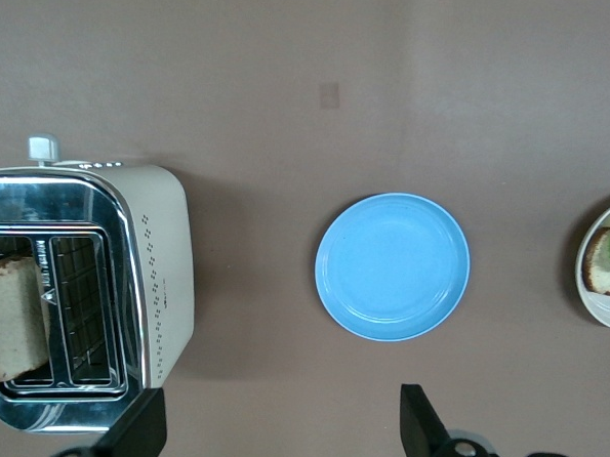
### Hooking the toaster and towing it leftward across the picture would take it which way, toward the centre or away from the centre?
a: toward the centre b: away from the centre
b

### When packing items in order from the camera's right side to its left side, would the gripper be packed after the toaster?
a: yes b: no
b

